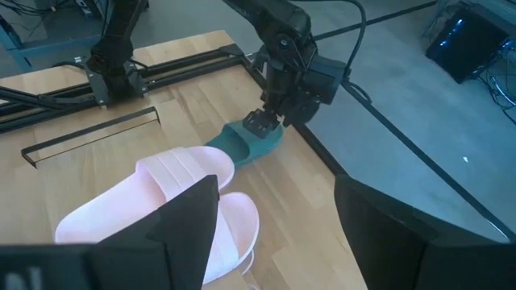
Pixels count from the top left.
Lateral offset, tool tip to the pink slide at (171,170) (cm)?
Answer:
left: 13.5
Work out how far the pink slide at (171,170) is from the camera's viewpoint. Measure in cm.
Answer:
37.1
